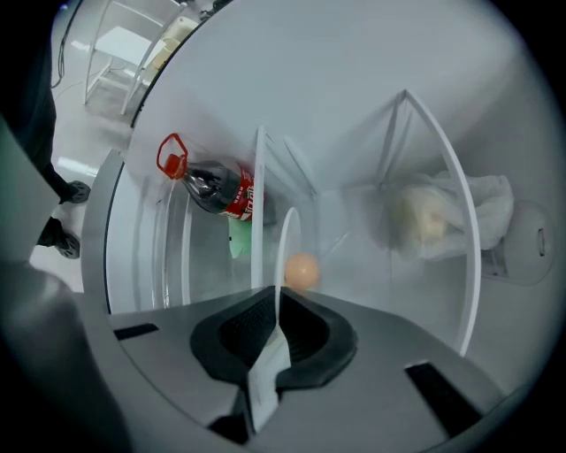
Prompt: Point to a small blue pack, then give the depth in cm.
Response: The camera can't see the small blue pack from here.

Prompt: Is the spot at (x=390, y=190) or is the spot at (x=276, y=160) the farther one from the camera? Answer in a sentence.
Response: The spot at (x=390, y=190) is the more distant one.

Prompt: Distance from the spot at (x=184, y=149) to the cola bottle at (x=217, y=188)? Tell me briefly.
Response: Straight line: 8.2cm.

